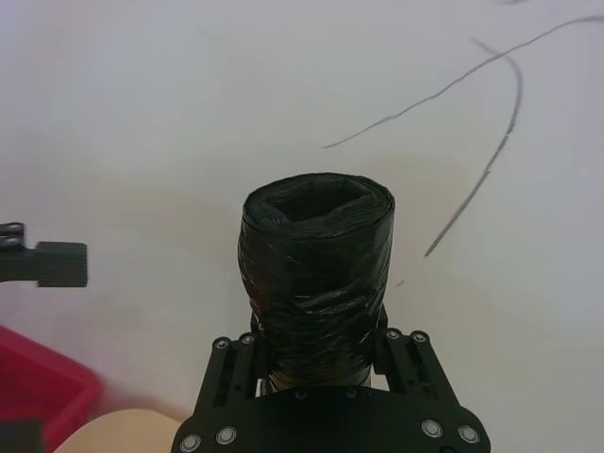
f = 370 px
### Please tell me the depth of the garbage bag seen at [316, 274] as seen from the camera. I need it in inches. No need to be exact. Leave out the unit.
4

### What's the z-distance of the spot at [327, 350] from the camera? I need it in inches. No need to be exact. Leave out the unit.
5

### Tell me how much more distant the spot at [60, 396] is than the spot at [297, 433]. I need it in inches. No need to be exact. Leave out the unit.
10

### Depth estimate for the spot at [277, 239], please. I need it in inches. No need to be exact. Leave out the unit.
4

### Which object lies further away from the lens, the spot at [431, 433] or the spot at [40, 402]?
spot at [40, 402]

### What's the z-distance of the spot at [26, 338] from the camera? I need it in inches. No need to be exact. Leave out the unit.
14

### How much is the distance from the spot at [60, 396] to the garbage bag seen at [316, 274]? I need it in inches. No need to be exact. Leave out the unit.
14

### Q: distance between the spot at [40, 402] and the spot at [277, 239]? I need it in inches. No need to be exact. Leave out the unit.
16

